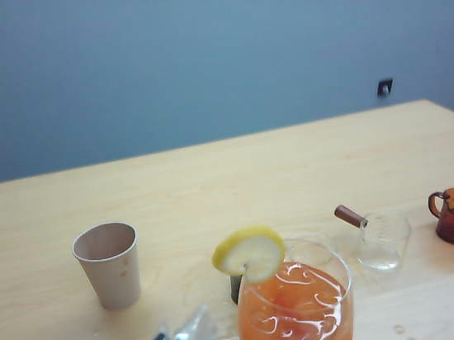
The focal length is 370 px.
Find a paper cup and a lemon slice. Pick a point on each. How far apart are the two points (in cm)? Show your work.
Paper cup: pixel (109, 263), depth: about 42.8 cm
Lemon slice: pixel (249, 252), depth: about 24.6 cm
Offset in the image plane: about 14.4 cm
Depth offset = 42.8 - 24.6 = 18.2 cm
Straight-line distance = sqrt(offset in the image plane^2 + depth offset^2) = sqrt(14.4^2 + 18.2^2) = 23.2 cm
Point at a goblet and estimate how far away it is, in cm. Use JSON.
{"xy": [295, 327], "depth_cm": 22.5}
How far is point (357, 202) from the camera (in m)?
0.634
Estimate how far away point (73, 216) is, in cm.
67.0
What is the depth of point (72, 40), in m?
1.476
